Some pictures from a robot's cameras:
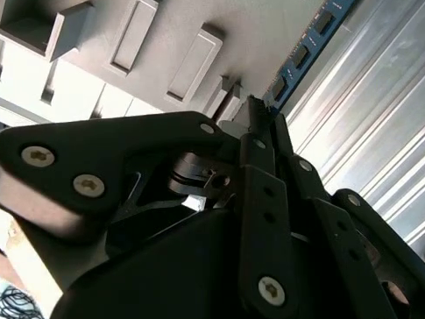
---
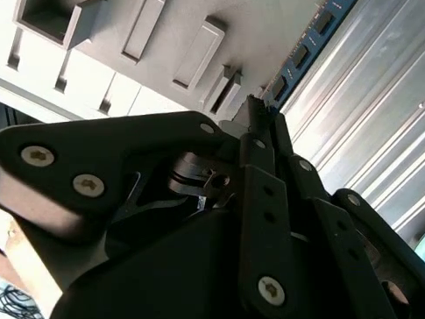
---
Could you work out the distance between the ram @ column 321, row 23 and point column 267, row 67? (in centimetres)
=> From the ram @ column 321, row 23 to point column 267, row 67 it is 13.1 cm.
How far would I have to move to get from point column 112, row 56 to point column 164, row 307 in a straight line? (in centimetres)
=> As the crow flies, point column 112, row 56 to point column 164, row 307 is 25.1 cm.
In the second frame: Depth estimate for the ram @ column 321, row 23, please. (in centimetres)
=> The ram @ column 321, row 23 sits 14.3 cm from the camera.
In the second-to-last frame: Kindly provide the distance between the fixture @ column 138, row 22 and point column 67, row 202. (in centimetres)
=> Straight-line distance, the fixture @ column 138, row 22 to point column 67, row 202: 18.8 cm.
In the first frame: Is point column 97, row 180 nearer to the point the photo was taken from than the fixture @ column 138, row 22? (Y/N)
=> Y
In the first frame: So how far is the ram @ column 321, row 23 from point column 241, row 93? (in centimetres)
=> From the ram @ column 321, row 23 to point column 241, row 93 it is 11.9 cm.
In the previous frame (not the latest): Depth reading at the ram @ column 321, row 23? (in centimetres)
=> The range from the camera to the ram @ column 321, row 23 is 14.4 cm.
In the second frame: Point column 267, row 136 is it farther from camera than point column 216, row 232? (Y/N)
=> Y
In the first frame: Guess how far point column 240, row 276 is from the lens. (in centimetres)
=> Point column 240, row 276 is at a depth of 6.5 cm.
